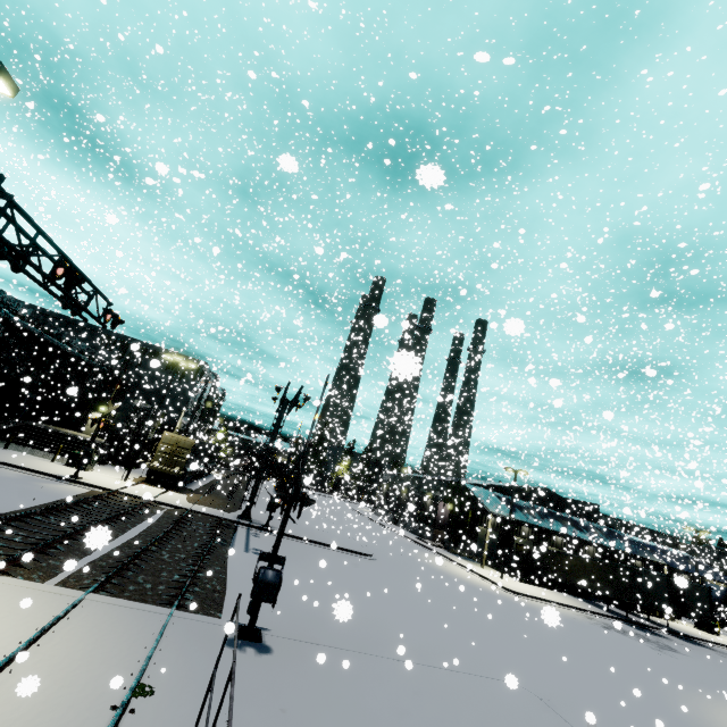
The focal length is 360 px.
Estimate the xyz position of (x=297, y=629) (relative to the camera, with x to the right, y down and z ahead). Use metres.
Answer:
(-2.06, 8.27, 11.29)

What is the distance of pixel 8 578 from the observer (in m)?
8.78

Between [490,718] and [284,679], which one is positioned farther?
[490,718]

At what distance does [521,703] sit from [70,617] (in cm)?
1173

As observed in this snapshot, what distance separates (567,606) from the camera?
96.0ft

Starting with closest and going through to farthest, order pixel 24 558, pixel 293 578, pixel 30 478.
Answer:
pixel 24 558, pixel 293 578, pixel 30 478

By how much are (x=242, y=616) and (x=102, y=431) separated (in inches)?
1452

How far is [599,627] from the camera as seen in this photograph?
25281 millimetres

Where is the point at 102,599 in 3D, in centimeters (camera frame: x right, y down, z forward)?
(-652, 589, 909)

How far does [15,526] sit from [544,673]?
19885 millimetres

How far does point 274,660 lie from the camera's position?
28.4 feet

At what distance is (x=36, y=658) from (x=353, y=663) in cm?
692

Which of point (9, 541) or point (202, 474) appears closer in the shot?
point (9, 541)

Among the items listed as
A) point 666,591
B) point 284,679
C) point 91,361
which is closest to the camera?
point 284,679

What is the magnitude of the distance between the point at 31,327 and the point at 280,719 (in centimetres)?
3754

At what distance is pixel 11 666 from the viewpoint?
20.1ft

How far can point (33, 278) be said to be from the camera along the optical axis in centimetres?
1215

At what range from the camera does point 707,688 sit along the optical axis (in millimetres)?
17969

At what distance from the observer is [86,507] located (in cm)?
1753

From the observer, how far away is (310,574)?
17750 mm

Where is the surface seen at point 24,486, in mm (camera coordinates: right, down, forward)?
(-17199, 6251, 18438)

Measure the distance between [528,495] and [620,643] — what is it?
24387mm

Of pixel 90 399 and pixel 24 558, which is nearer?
pixel 24 558
